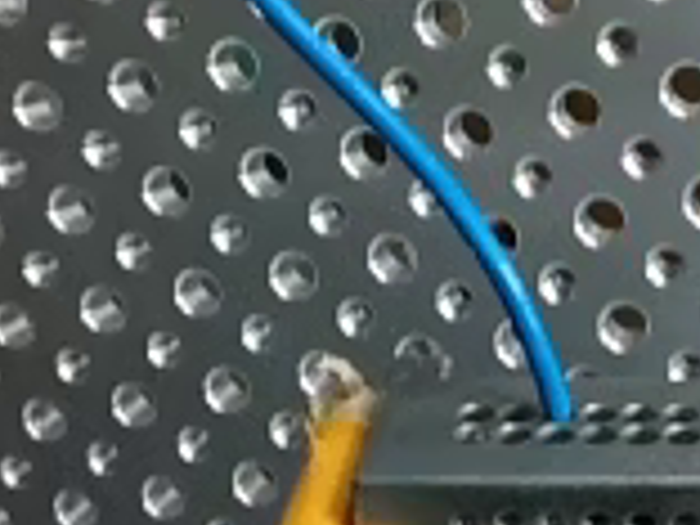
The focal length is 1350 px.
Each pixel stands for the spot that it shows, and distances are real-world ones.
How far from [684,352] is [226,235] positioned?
0.09 meters

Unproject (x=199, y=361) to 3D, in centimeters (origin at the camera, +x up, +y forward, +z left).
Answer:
(-1.9, 27.1, 2.9)

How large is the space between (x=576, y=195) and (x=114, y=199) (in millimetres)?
89

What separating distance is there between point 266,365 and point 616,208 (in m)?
0.07

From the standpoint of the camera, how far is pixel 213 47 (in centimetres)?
25.1

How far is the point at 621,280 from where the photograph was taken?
238 millimetres

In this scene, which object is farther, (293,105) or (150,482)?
(150,482)

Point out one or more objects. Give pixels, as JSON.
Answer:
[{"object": "blue cable", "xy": [293, 33]}, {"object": "black connector", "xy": [599, 433]}]

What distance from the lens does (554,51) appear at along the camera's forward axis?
0.23m

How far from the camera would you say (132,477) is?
283 mm

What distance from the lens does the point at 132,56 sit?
10.11 inches

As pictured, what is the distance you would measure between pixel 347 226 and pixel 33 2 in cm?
7.0

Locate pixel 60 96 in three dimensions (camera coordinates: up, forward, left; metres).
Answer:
(0.031, 0.264, 0.053)

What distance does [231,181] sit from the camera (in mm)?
258

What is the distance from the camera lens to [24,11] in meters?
0.26

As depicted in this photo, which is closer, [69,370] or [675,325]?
[675,325]

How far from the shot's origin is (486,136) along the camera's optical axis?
0.24 meters
